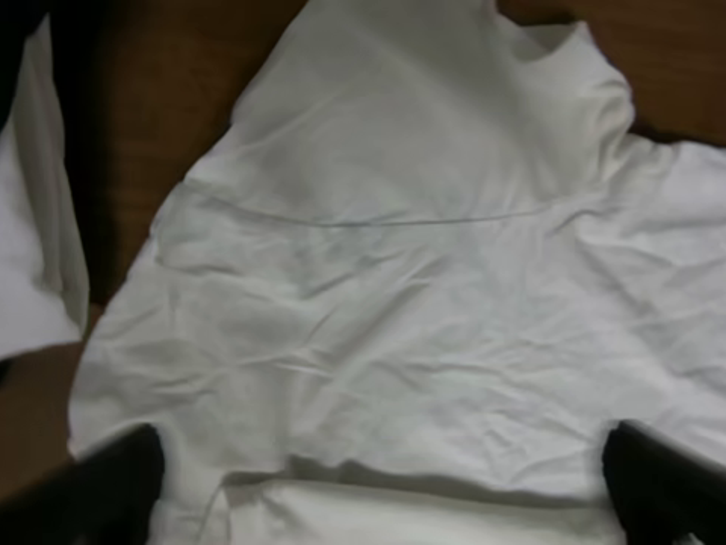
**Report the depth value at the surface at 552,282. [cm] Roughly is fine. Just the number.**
26

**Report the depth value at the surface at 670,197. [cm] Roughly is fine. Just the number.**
26

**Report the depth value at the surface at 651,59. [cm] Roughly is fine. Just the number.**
25

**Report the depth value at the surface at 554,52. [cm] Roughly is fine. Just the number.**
24

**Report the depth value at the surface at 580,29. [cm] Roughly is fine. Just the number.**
23

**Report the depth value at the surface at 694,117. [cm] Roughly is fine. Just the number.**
26

